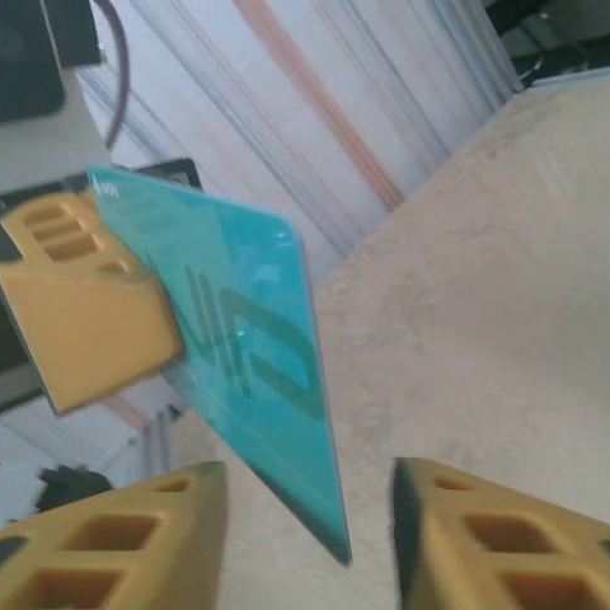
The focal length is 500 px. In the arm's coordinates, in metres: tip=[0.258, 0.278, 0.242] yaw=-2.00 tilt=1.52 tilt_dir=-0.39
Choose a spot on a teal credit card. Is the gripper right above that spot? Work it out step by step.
Teal credit card: at (224, 305)
Going straight down, the gripper lands at: (313, 482)
Offset right in the picture ≈ 0.012 m (as if seen from straight overhead; perspective puts the point's pixel left of the landing spot)
Offset up in the picture ≈ 0.000 m
Picture right, in the arm's axes = (cos(yaw), sin(yaw)) = (cos(-2.00), sin(-2.00)) = (-0.416, -0.909)
Picture up, in the arm's axes = (-sin(yaw), cos(yaw)) = (0.909, -0.416)
Move = offset right × picture right + offset up × picture up = 0.012 × (-0.416, -0.909) + 0.000 × (0.909, -0.416) = (-0.005, -0.011) m
Goal = tip + move = (0.258, 0.278) + (-0.005, -0.011) = (0.253, 0.267) m
Distance to move = √((-0.005)² + (-0.011)²) = 0.012 m
Lined up (within 0.02 m)? 0.012 < 0.02, so yes
